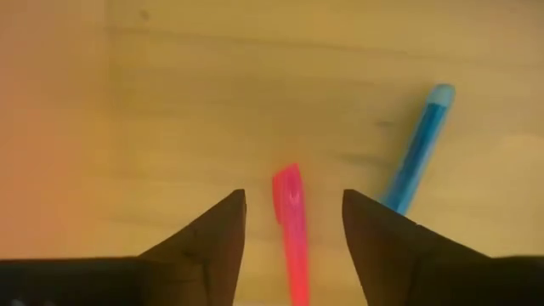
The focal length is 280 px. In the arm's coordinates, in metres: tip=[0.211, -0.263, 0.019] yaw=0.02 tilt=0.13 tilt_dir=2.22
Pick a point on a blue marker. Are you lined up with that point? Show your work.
Blue marker: pixel (416, 155)
Spot straight below the gripper: (294, 177)
Offset right in the picture ≈ 0.056 m
Offset up in the picture ≈ 0.014 m
Picture right, in the arm's axes = (cos(yaw), sin(yaw)) = (cos(0.02), sin(0.02)) = (1.000, 0.020)
Picture up, in the arm's axes = (-sin(yaw), cos(yaw)) = (-0.020, 1.000)
Move = offset right * picture right + offset up * picture up = 0.056 * (1.000, 0.020) + 0.014 * (-0.020, 1.000) = (0.056, 0.015) m
Target = tip + move = (0.211, -0.263) + (0.056, 0.015) = (0.267, -0.248) m
Length of the move = sqrt(0.056^2 + 0.015^2) = 0.058 m
Lined up (within 0.02 m)? 0.058 >= 0.02, so no
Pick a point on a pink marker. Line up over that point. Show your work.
Pink marker: pixel (291, 229)
Spot straight below the gripper: (294, 177)
Offset right in the picture ≈ -0.001 m
Offset up in the picture ≈ -0.028 m
Picture right, in the arm's axes = (cos(yaw), sin(yaw)) = (cos(0.02), sin(0.02)) = (1.000, 0.020)
Picture up, in the arm's axes = (-sin(yaw), cos(yaw)) = (-0.020, 1.000)
Move = offset right * picture right + offset up * picture up = -0.001 * (1.000, 0.020) + (-0.028) * (-0.020, 1.000) = (0.000, -0.028) m
Target = tip + move = (0.211, -0.263) + (0.000, -0.028) = (0.211, -0.291) m
Length of the move = sqrt(0.000^2 + (-0.028)^2) = 0.028 m
Lined up before moving (within 0.02 m)? 0.028 >= 0.02, so no
